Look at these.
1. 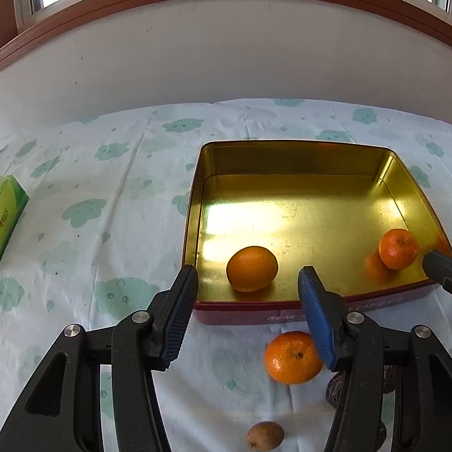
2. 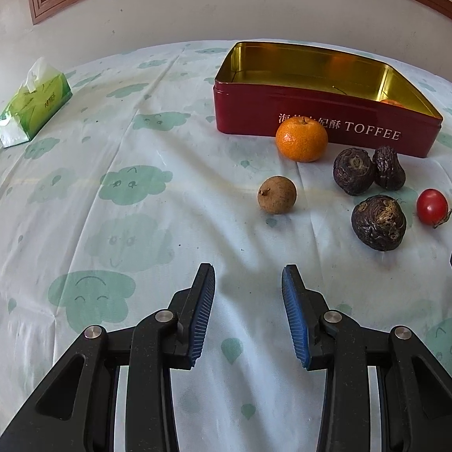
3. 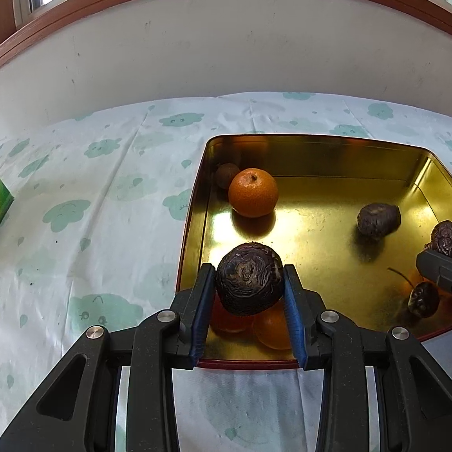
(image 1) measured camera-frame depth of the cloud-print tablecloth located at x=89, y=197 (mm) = 265
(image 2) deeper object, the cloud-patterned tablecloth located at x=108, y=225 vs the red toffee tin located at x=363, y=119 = red toffee tin
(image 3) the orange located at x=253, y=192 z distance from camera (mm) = 186
